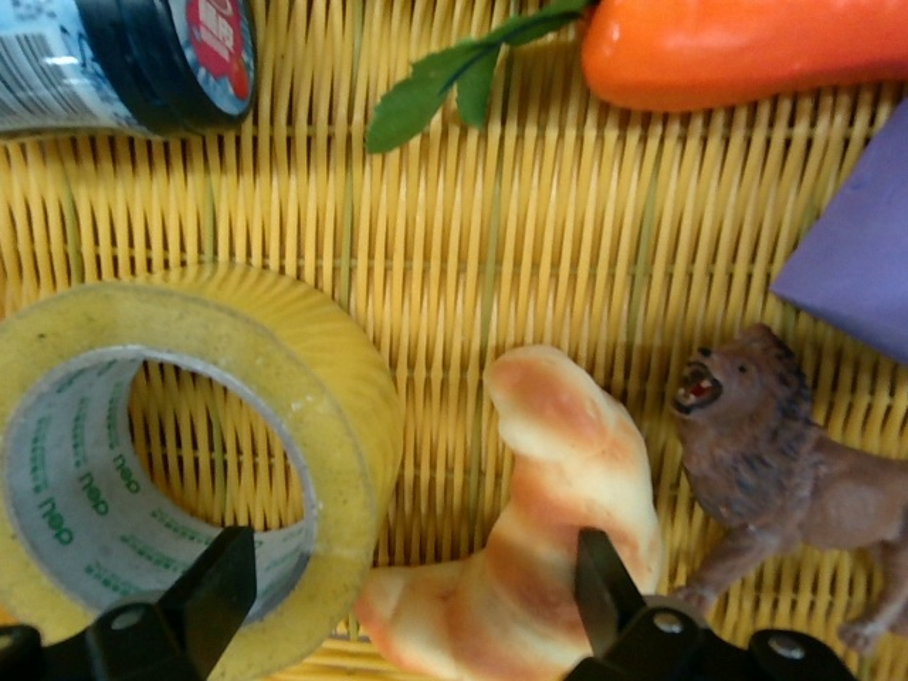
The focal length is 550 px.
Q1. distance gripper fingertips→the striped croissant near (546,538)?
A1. 3.8 cm.

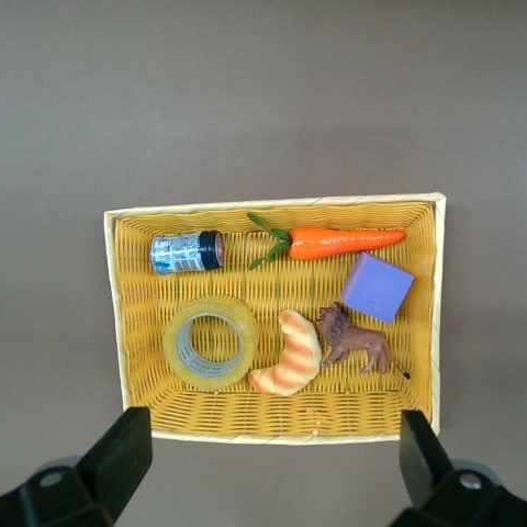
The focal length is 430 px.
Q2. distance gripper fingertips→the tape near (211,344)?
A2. 42.5 cm.

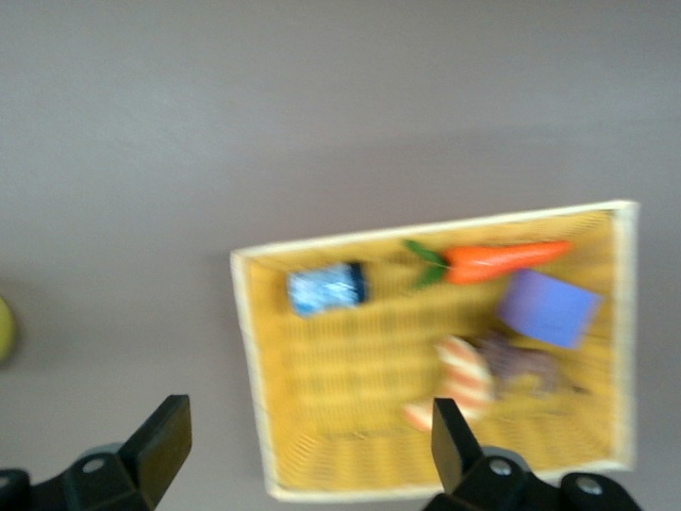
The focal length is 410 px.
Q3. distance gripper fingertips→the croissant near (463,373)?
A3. 33.1 cm.

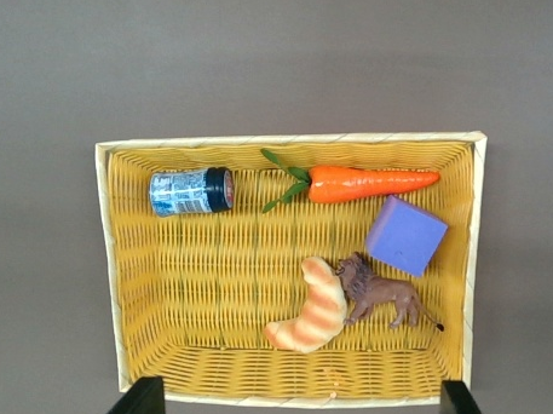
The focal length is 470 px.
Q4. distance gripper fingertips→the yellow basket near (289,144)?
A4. 33.4 cm.

